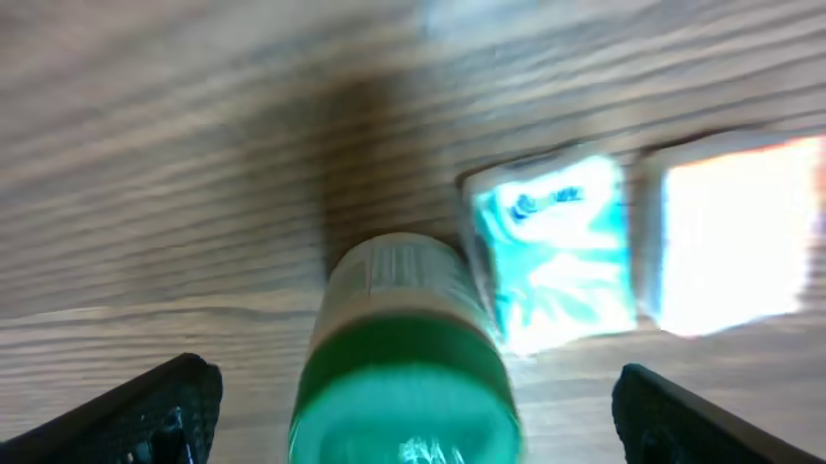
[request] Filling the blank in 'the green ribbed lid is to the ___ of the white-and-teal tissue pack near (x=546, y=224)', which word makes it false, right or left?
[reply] right
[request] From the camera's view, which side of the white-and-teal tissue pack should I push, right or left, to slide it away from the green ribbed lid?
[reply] left
